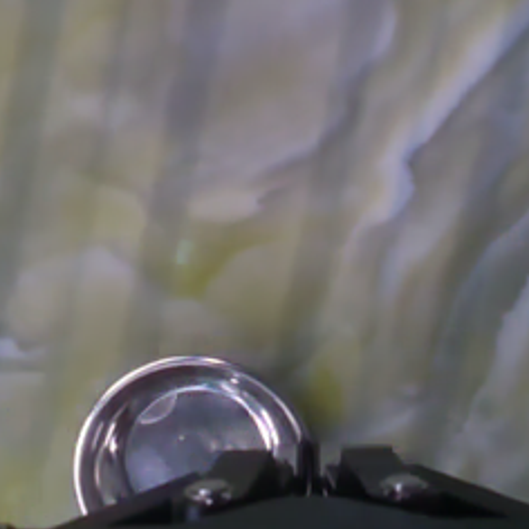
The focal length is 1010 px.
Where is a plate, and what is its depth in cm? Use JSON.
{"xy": [171, 429], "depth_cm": 26.3}
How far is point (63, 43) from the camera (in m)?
0.257
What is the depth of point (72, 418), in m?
0.269
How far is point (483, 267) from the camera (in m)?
0.267
